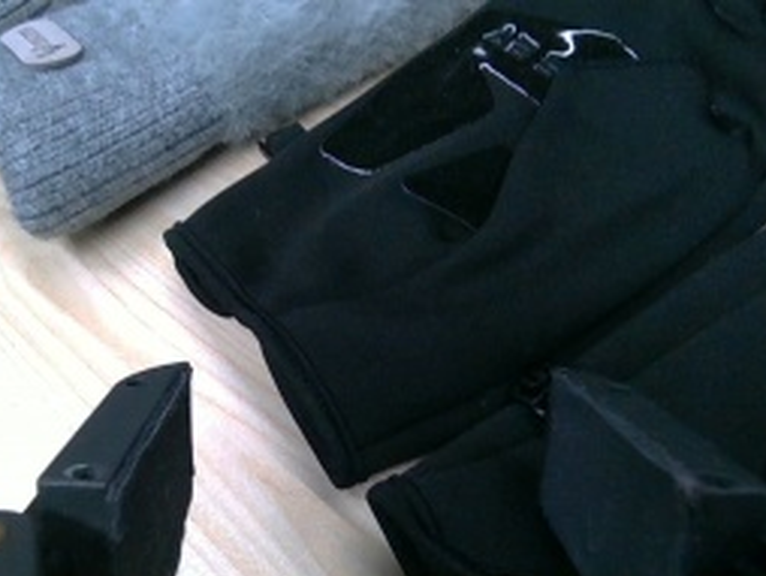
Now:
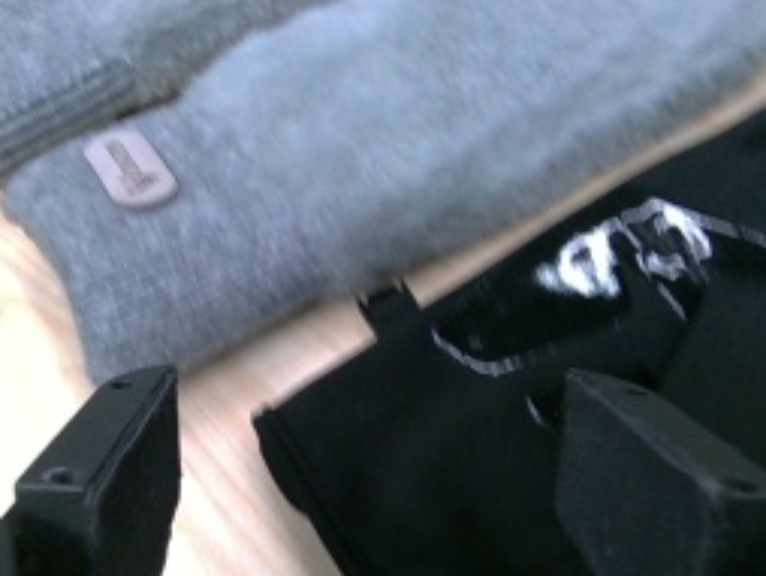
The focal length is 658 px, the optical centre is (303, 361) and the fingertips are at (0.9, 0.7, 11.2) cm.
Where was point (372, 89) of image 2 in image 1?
out of view
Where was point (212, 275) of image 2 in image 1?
[117, 116]
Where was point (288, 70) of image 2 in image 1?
out of view
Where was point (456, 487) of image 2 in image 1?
[340, 248]
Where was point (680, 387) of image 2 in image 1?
[532, 151]
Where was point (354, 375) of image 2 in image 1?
[251, 187]
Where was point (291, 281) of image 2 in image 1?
[189, 117]
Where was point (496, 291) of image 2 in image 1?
[373, 107]
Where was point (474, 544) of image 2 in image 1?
[355, 287]
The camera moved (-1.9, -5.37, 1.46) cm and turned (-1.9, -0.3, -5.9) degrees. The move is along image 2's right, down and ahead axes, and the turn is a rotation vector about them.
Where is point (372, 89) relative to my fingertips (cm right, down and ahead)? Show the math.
Same point in image 1: out of view, so can't triangulate
Estimated depth: about 16.9 cm
Right of the camera = (x - centre x) * depth / focal length = (372 - 303) * 16.9 / 658 = 1.8 cm
Down from the camera = (y - centre y) * depth / focal length = (89 - 361) * 16.9 / 658 = -7.0 cm
Offset = (right, down, depth) - fingertips = (1.8, -7.0, 16.9) - (0.9, 0.7, 11.2) = (0.9, -7.7, 5.7) cm
Is that point where the fingertips would close? no
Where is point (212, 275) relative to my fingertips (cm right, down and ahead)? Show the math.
Same point in image 1: (117, 116)
Lens distortion: small
Corrected for the turn = (117, 116) rotated by (1.9, 0.3, 5.9) degrees = (146, 73)
Parallax in y = 73 - 275 = -202 px
Pixels from centre = 73 - 361 = -288 px
Depth = (focal length * move down - pixels from centre * move ahead) / parallax = (658 * (-5.37) - (-288) * 1.46) / (-202) = (-3533.46 - (-420.48)) / (-202) = -3112.98 / (-202) = 15.4 cm
Right of the camera = (x - centre x) * depth / focal length = (212 - 303) * 15.4 / 658 = -2.1 cm
Down from the camera = (y - centre y) * depth / focal length = (275 - 361) * 15.4 / 658 = -2.0 cm
Offset = (right, down, depth) - fingertips = (-2.1, -2.0, 15.4) - (0.9, 0.7, 11.2) = (-3.0, -2.7, 4.2) cm
Is that point where the fingertips would close? no
